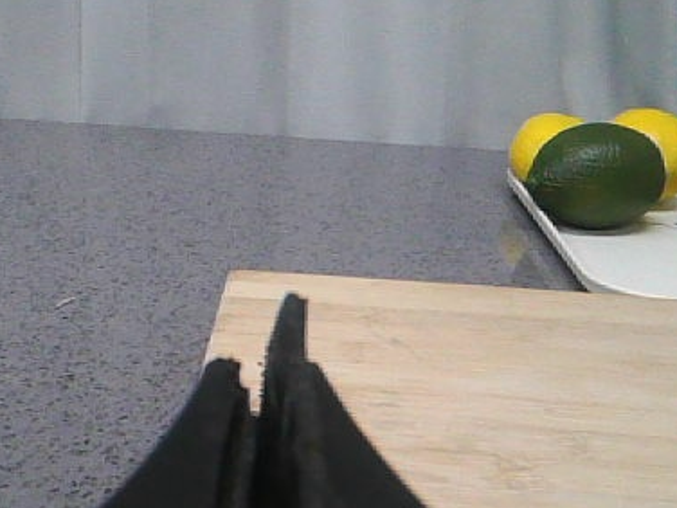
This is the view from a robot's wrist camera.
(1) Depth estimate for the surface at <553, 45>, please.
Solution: Approx. 765 mm
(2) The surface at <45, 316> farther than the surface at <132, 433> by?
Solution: Approx. 86 mm
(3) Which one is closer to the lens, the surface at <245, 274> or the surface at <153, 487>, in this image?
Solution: The surface at <153, 487>
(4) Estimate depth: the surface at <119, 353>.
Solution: Approx. 367 mm
